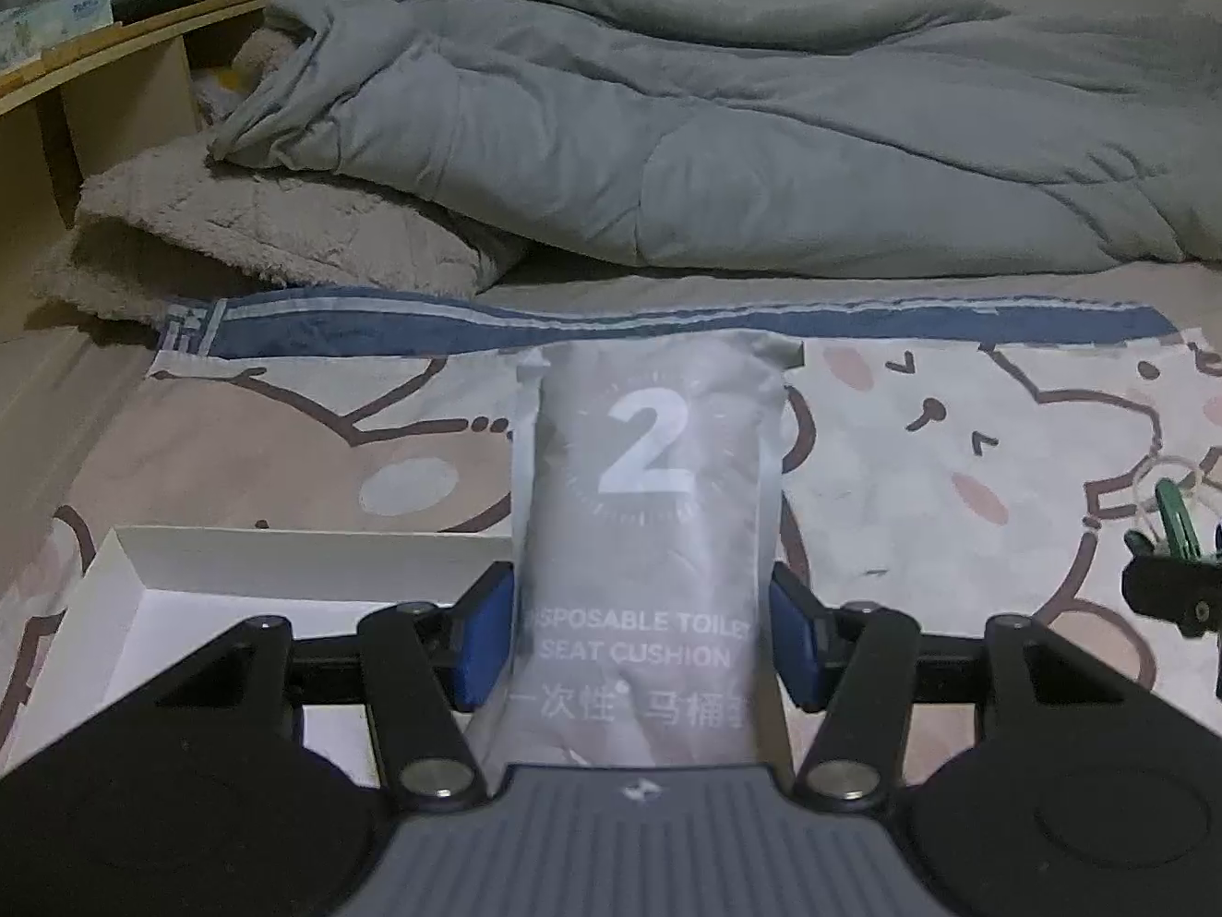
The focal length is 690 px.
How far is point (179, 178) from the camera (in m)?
0.498
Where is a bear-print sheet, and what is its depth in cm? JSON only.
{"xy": [955, 483], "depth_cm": 41.7}
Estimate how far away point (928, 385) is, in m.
0.474
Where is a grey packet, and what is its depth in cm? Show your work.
Location: (648, 450)
Edge pixels: (516, 548), (769, 570)
Span in pixels = sqrt((769 - 516)^2 + (570 - 548)^2) = 254 px
True span: about 5.4 cm
Distance from the camera = focal length * true span / span in pixels = 690 * 5.4 / 254 = 14.7 cm
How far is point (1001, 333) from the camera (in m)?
0.529
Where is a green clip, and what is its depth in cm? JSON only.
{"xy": [1181, 536], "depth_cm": 16.6}
